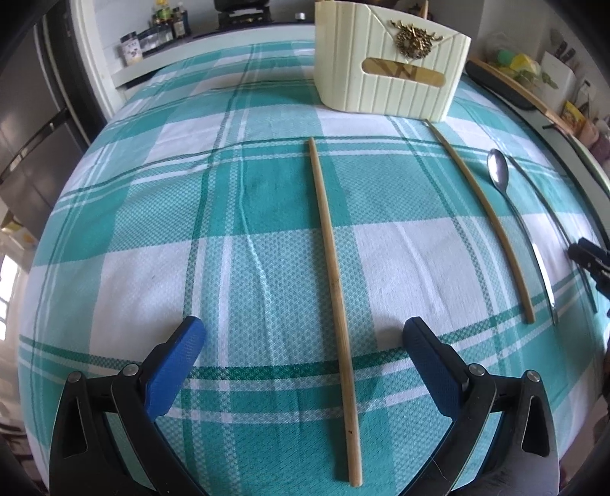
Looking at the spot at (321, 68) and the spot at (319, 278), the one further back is the spot at (321, 68).
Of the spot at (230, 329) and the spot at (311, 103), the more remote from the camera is the spot at (311, 103).
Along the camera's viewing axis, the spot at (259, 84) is 0.262 m out.
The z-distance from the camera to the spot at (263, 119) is 0.207 m.
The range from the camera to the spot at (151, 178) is 0.167 m.
